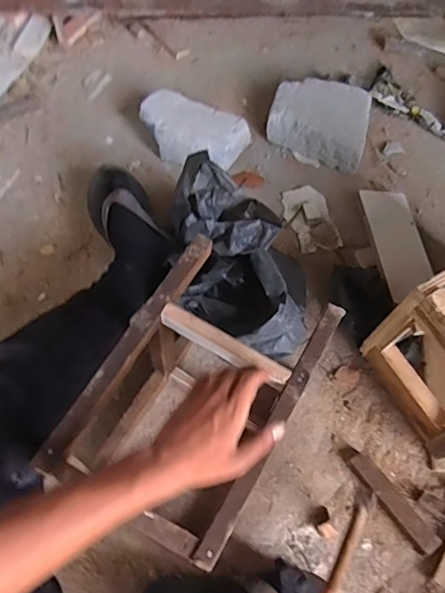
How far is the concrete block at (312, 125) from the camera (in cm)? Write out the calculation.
Opposite edges: (269, 108), (367, 135)
True size ≈ 21.2 cm
Size in the image = √((367 − 269)² + (135 − 108)²) = 102 px
Focal length ≈ 500 px
Depth = focal length × true size / size in the image = 500 × 21.2 / 102 = 103.9 cm
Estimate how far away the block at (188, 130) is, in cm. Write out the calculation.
Opposite edges: (140, 103), (249, 144)
True size ≈ 23.7 cm
Size in the image = √((249 − 140)² + (144 − 103)²) = 116 px
Depth = focal length × true size / size in the image = 500 × 23.7 / 116 = 102.2 cm
